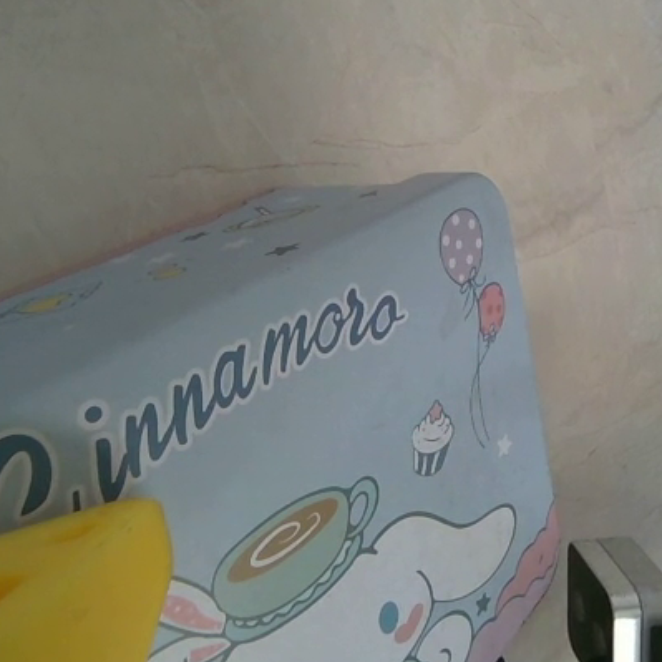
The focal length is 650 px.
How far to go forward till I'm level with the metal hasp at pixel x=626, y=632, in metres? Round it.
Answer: I'd say 0.06 m.
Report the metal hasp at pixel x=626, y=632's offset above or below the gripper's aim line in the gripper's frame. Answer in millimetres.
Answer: It's 109 mm down.
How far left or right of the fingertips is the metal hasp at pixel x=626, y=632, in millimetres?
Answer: Best guess: 62 mm to the right.
